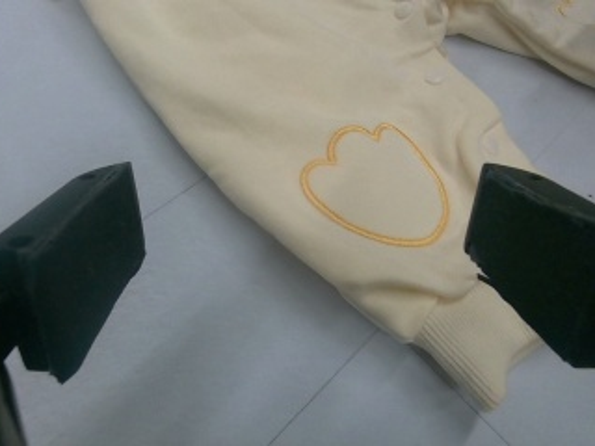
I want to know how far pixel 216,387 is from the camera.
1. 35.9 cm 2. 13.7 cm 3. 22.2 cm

2. 13.7 cm

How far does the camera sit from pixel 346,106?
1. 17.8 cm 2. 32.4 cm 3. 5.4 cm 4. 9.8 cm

1. 17.8 cm

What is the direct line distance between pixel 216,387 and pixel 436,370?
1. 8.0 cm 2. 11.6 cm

1. 8.0 cm

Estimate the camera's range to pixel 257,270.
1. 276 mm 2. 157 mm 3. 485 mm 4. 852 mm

2. 157 mm

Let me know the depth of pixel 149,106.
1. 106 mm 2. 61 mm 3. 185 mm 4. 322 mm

3. 185 mm

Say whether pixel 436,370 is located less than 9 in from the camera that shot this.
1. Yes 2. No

1. Yes

